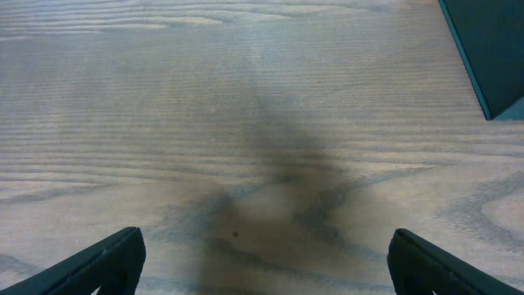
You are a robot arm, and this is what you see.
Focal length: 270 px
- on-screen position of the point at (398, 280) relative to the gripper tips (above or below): below
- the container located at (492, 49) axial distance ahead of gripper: 154 millimetres
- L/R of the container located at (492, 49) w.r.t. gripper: right
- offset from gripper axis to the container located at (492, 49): right 183 millimetres; up 50 millimetres
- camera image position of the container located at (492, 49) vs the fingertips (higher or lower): higher
